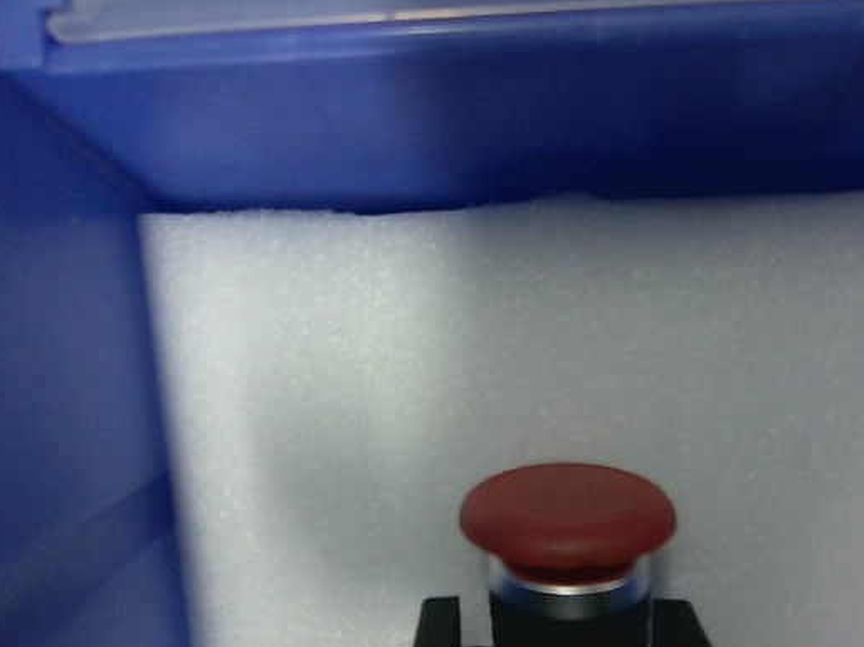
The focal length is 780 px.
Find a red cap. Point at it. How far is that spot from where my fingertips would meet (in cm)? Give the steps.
Where the fingertips would meet: at (567, 644), depth ≈ 16.0 cm
Red cap: at (563, 521), depth ≈ 13.0 cm
Ahead = object depth − fingertip depth = 13.0 − 16.0 = -3.0 cm
Right of the fingertips ≈ -0.3 cm
Down from the fingertips ≈ -3.1 cm
Straight-line distance = √(ahead² + right² + down²) = √((-3.0)² + (-0.3)² + (-3.1)²) = 4.3 cm
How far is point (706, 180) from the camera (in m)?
0.150
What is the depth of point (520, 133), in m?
0.136
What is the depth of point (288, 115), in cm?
12.8
